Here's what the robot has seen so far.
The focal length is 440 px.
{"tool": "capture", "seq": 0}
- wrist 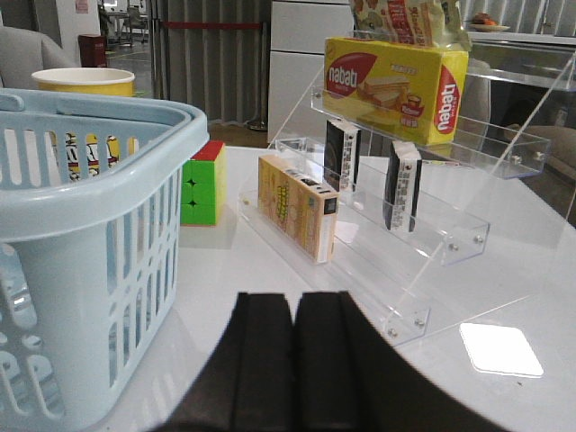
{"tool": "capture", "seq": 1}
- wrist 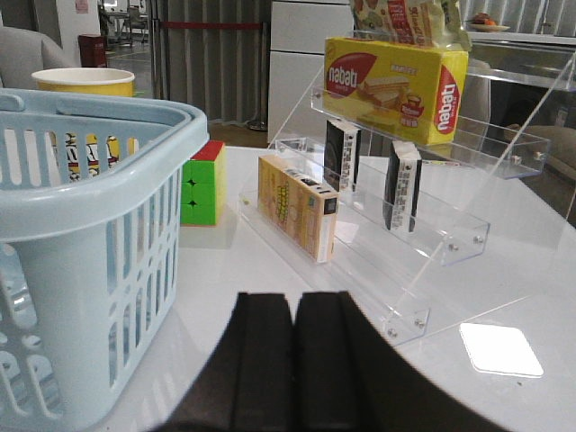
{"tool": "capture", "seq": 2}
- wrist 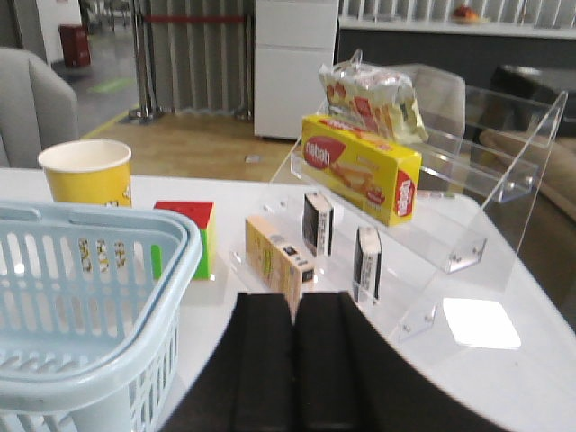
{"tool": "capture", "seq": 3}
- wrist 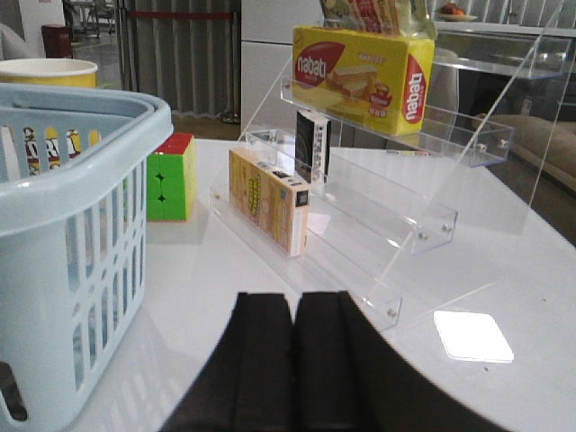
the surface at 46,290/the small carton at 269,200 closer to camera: The surface at 46,290.
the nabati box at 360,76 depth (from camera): 473 millimeters.
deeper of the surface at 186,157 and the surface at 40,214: The surface at 186,157.
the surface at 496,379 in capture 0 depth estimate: 360 millimeters.
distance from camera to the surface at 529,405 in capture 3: 334 millimeters.
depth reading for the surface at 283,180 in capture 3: 484 millimeters.
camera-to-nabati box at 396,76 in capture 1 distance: 465 millimeters.
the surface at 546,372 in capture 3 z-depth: 366 millimeters.
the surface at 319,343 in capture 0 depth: 95 millimeters.
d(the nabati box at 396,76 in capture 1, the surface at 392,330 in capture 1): 257 millimeters.
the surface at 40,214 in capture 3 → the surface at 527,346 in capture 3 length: 394 millimeters.
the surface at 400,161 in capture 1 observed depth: 395 millimeters.
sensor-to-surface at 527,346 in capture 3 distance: 392 millimeters.
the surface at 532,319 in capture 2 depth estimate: 611 millimeters.
